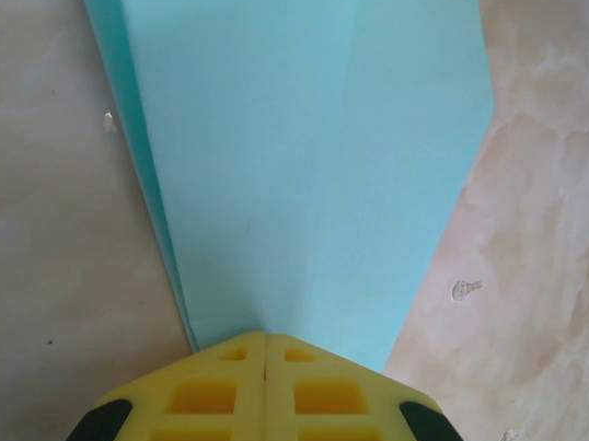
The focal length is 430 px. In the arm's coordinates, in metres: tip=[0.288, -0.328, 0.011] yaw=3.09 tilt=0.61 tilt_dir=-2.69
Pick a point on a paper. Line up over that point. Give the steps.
Paper: at (314, 99)
Going straight down, the gripper lands at: (262, 352)
Offset right in the image ≈ 0.015 m
Offset up in the image ≈ 0.056 m
Image right, in the arm's axes = (cos(yaw), sin(yaw)) = (cos(3.09), sin(3.09)) = (-0.999, 0.052)
Image up, in the arm's axes = (-sin(yaw), cos(yaw)) = (-0.052, -0.999)
Move = offset right × image right + offset up × image up = 0.015 × (-0.999, 0.052) + 0.056 × (-0.052, -0.999) = (-0.018, -0.055) m
Goal = tip + move = (0.288, -0.328) + (-0.018, -0.055) = (0.270, -0.383) m
Distance to move = √((-0.018)² + (-0.055)²) = 0.058 m
Lined up before the move (within 0.02 m)? 0.058 ≥ 0.02, so no
